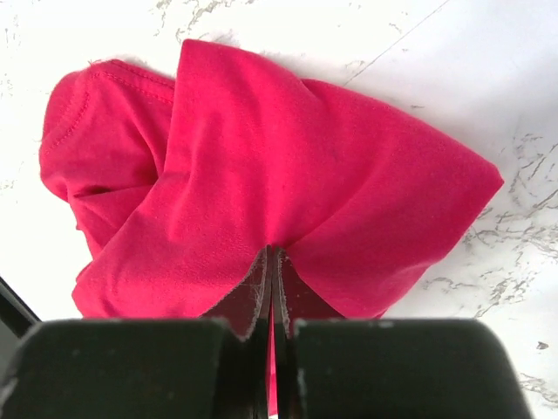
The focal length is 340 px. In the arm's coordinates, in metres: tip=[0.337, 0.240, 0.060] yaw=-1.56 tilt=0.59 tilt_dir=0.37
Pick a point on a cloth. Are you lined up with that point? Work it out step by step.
Cloth: pixel (227, 161)
Where the gripper would land: (293, 220)
Gap right in the picture ≈ -0.025 m
Gap up in the picture ≈ 0.039 m
Picture right, in the arm's axes = (cos(yaw), sin(yaw)) = (cos(-1.56), sin(-1.56)) = (0.011, -1.000)
Picture up, in the arm's axes = (-sin(yaw), cos(yaw)) = (1.000, 0.011)
Move = gap right · picture right + gap up · picture up = -0.025 · (0.011, -1.000) + 0.039 · (1.000, 0.011) = (0.039, 0.025) m
New position = tip + move = (0.337, 0.240) + (0.039, 0.025) = (0.376, 0.265) m
Length of the move = √(0.039² + 0.025²) = 0.046 m
Lined up (within 0.02 m)? 0.046 ≥ 0.02, so no
